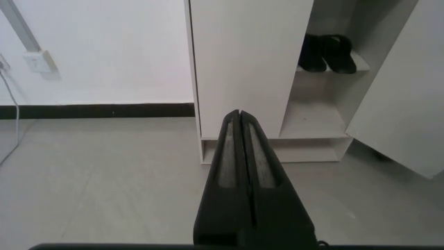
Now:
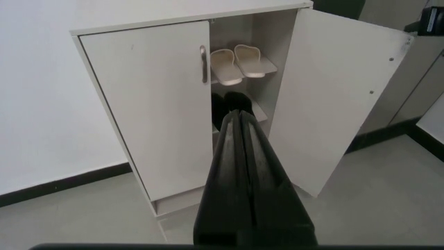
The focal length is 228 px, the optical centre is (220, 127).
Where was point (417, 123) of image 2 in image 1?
out of view
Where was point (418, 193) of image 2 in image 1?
out of view
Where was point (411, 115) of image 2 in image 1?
out of view
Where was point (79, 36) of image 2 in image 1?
out of view
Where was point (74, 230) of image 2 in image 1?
[119, 155]
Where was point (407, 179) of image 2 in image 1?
out of view
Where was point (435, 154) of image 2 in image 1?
out of view
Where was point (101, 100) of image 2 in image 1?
out of view
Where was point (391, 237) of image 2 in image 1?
out of view
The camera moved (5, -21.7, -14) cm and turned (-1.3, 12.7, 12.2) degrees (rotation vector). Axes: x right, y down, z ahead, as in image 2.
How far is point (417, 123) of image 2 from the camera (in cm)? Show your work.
Same point in image 1: out of view, so can't triangulate
Estimated depth ≈ 128.1 cm
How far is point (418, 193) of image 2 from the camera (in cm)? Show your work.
Same point in image 1: out of view, so can't triangulate
Estimated depth ≈ 102.9 cm
